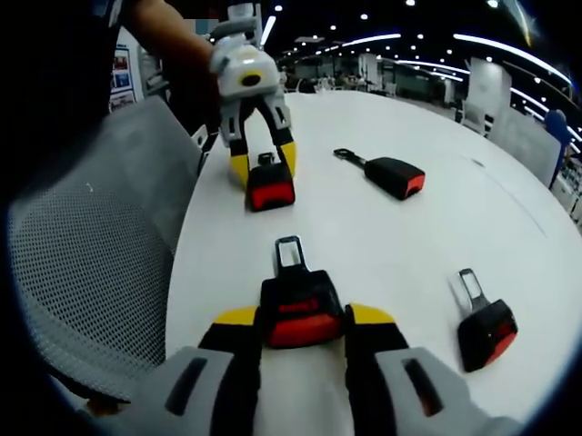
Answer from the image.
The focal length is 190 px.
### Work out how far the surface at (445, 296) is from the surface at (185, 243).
9.9 inches

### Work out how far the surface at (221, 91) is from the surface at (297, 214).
7.0 inches

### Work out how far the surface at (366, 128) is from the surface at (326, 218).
14.5 inches

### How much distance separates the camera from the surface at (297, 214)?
7.8 inches

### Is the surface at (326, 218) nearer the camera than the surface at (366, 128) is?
Yes

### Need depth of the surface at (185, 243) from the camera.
7.1 inches

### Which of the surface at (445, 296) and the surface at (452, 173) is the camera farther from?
The surface at (452, 173)

